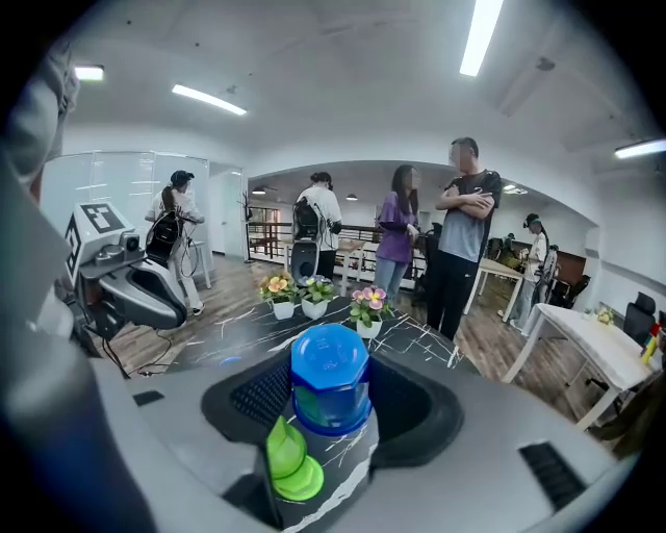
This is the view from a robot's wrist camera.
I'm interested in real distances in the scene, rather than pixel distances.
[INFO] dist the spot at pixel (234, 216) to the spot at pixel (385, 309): 13.6 feet
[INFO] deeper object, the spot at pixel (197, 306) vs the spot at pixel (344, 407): the spot at pixel (197, 306)
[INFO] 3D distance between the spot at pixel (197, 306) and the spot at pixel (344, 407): 7.3 feet
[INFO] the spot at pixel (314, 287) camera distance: 1.5 feet
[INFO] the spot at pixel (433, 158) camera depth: 6.0 feet
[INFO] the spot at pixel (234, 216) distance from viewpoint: 10.9 feet
